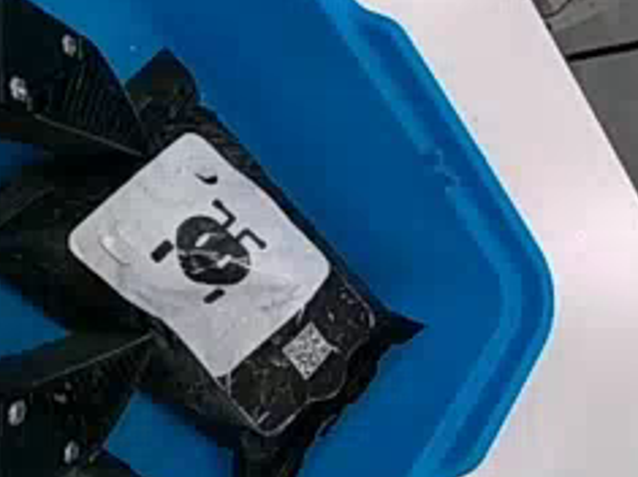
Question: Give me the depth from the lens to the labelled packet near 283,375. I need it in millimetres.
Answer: 188 millimetres

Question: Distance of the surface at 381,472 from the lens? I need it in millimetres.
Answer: 177 millimetres

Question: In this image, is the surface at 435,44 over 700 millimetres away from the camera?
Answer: No

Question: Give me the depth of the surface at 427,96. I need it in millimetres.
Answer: 183 millimetres

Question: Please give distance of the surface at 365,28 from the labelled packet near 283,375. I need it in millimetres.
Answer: 111 millimetres

